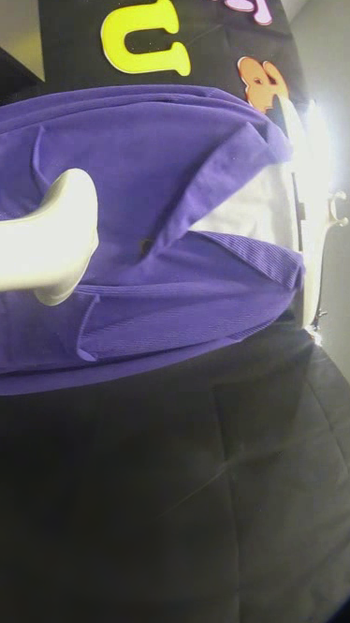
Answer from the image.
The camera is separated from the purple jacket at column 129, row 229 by 36.5cm.
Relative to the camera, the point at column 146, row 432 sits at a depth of 79.0cm.
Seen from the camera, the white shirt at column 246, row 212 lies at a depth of 40.8cm.
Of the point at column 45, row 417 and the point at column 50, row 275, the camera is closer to the point at column 50, row 275.
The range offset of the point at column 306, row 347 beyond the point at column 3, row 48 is 94.3cm.
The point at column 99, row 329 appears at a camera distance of 39.0cm.
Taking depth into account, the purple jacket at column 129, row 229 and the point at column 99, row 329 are 13.7cm apart.
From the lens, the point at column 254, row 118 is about 37.2cm away.
